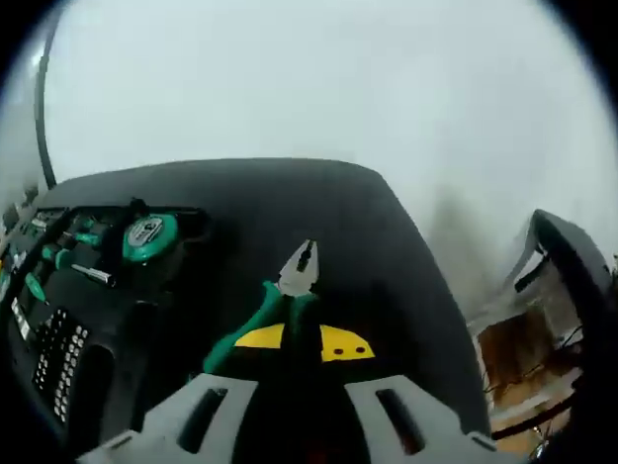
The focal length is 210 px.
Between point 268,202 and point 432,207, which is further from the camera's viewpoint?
point 432,207

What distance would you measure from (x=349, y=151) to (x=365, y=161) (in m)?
0.036

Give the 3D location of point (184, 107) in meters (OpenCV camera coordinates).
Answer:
(-0.236, -0.237, 0.293)

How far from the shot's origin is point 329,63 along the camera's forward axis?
25.1 cm

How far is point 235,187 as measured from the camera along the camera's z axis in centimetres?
23.7

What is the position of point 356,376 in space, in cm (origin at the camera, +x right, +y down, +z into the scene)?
(1.7, 5.2, 6.1)

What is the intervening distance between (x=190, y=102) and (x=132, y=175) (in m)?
0.184

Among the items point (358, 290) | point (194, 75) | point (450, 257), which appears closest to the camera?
point (358, 290)

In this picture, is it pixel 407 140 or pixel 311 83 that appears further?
pixel 407 140

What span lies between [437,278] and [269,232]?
0.501 feet

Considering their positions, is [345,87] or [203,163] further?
[203,163]

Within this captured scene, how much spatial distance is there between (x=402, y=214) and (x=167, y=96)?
45.9 cm

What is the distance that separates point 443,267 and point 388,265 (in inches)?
19.46

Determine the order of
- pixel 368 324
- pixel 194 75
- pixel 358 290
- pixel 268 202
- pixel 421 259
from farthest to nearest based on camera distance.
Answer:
1. pixel 194 75
2. pixel 268 202
3. pixel 421 259
4. pixel 358 290
5. pixel 368 324

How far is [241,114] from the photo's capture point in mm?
311

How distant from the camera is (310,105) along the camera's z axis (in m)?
0.300

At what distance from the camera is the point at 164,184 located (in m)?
0.241

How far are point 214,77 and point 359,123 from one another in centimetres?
26.9

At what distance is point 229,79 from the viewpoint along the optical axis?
26.7 cm

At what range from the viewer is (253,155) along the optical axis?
0.362m

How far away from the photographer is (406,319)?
0.404 feet

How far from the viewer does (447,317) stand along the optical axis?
12.4 centimetres

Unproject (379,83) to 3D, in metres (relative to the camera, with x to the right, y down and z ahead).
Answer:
(0.116, -0.242, 0.265)
